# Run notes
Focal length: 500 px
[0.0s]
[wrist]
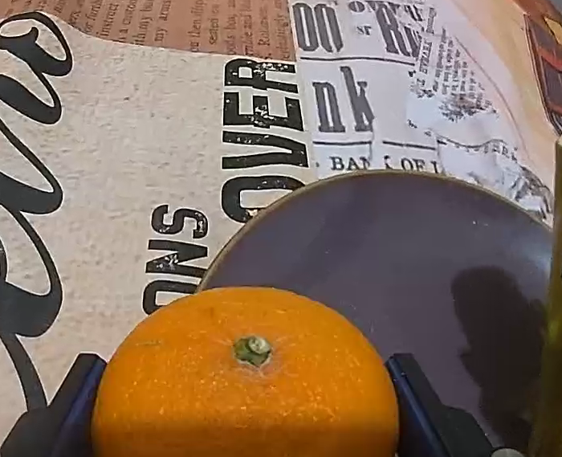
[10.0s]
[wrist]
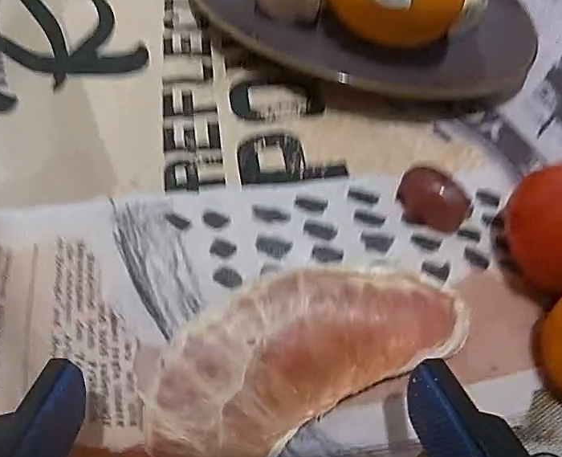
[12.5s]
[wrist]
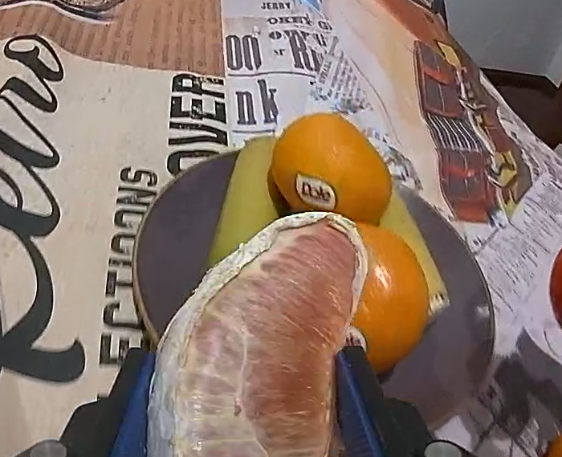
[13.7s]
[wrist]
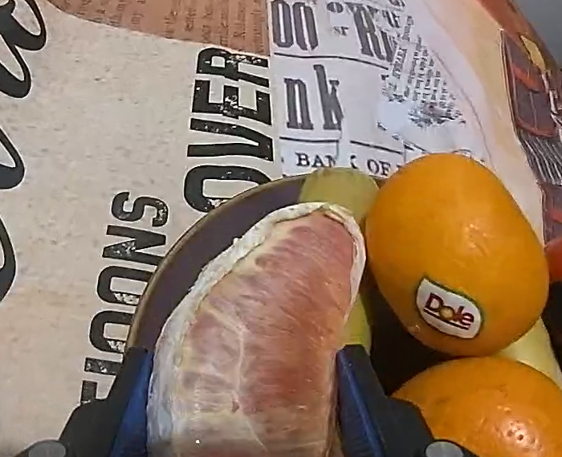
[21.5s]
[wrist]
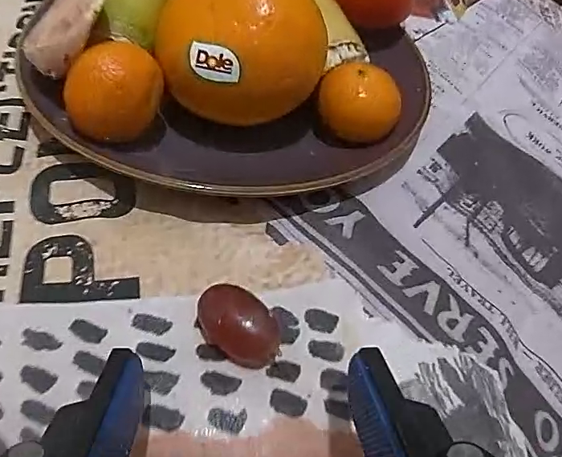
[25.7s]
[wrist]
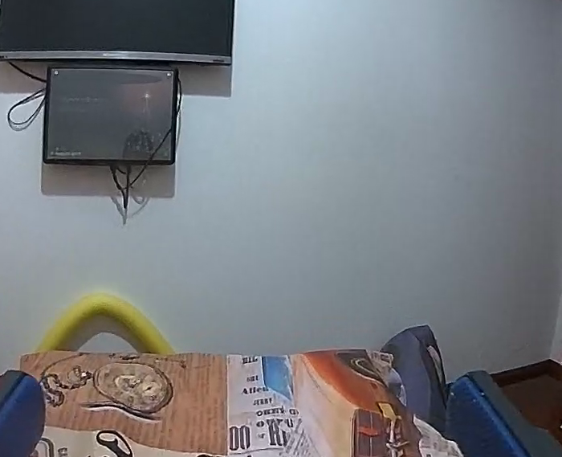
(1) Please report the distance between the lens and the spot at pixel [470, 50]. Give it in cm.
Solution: approx. 180.5 centimeters
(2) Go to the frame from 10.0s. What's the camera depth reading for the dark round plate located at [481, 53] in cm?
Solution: approx. 23.7 centimeters
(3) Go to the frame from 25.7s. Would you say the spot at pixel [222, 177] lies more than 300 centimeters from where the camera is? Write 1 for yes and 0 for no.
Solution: 0
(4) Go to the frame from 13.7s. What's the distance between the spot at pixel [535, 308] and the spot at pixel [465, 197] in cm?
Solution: approx. 3.8 centimeters
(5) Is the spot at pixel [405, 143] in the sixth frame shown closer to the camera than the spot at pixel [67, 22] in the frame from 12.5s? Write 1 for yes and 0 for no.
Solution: 0
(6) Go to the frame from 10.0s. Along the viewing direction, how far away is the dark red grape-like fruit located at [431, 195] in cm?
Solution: approx. 17.2 centimeters
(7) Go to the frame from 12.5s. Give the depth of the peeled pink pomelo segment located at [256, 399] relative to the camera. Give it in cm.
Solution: approx. 9.7 centimeters
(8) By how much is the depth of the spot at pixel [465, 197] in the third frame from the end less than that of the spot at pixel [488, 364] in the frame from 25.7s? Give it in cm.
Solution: 193.9 centimeters
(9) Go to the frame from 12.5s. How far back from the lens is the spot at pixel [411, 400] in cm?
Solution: approx. 21.9 centimeters
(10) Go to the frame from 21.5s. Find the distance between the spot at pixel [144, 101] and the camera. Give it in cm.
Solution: approx. 16.4 centimeters
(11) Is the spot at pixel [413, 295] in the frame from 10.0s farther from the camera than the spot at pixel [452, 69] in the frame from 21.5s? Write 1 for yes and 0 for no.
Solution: 0
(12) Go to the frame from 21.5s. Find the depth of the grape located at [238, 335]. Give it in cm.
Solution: approx. 13.9 centimeters
